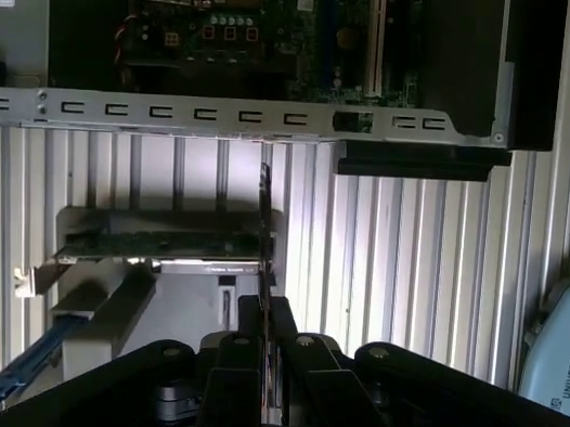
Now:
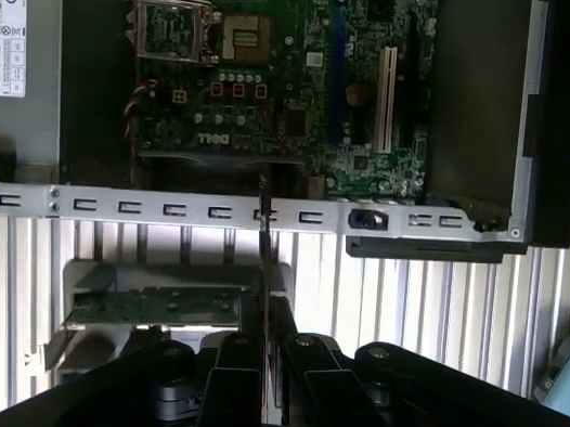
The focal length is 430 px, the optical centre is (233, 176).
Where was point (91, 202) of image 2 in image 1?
[78, 104]
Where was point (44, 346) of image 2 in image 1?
[35, 269]
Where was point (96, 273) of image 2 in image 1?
[89, 218]
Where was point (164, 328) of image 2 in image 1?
[155, 263]
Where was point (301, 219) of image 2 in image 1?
[286, 121]
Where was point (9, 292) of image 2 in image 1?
[2, 238]
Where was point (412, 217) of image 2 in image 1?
[395, 119]
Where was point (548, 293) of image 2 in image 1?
[539, 237]
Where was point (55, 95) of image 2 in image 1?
[44, 5]
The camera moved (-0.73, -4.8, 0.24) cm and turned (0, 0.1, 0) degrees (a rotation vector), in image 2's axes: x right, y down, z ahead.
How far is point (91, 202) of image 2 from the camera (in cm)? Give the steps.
In image 1: (78, 104)
Lens distortion: small
Corrected for the turn = (78, 104) rotated by (0, -0.1, 0) degrees = (77, 104)
Disparity in y = 104 - 202 = -98 px
Pixels from centre = 104 - 176 = -72 px
Depth = (focal length × move down - pixels from centre × move ahead) / disparity = (430 × (-4.8) - (-72) × 0.24) / (-98) = (-2064 - (-17.28)) / (-98) = -2046.72 / (-98) = 20.9 cm
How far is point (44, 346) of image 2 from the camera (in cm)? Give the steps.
In image 1: (35, 269)
Lens distortion: small
Corrected for the turn = (35, 269) rotated by (0, -0.1, 0) degrees = (34, 269)
Disparity in y = 269 - 346 = -77 px
Pixels from centre = 269 - 176 = 93 px
Depth = (focal length × move down - pixels from centre × move ahead) / disparity = (430 × (-4.8) - 93 × 0.24) / (-77) = (-2064 - 22.32) / (-77) = -2086.32 / (-77) = 27.1 cm
